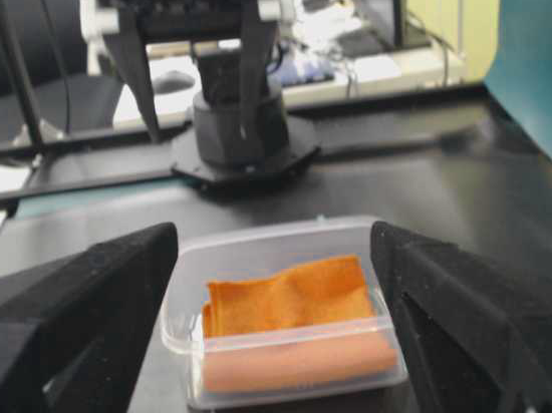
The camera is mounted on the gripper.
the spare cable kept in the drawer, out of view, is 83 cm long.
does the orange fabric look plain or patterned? plain, no pattern
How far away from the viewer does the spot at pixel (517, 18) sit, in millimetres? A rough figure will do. 866 millimetres
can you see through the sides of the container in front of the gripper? yes, you can
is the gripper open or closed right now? it's open
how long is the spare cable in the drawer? 83 cm
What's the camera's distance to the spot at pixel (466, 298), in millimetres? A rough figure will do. 97 millimetres
